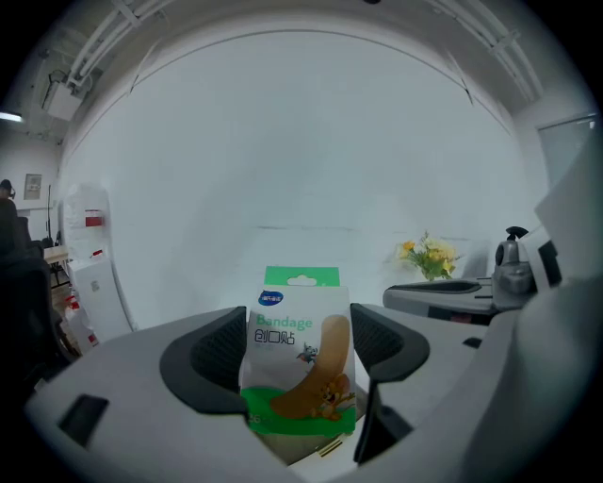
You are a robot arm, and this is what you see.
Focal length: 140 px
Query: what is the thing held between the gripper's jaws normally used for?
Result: it's normally used for covering small cuts and scrapes.
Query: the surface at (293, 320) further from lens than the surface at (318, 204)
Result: no
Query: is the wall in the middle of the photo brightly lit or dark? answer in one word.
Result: bright
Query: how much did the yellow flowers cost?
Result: can't tell from the photo
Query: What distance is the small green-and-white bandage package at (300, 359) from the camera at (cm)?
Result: around 6.7 cm
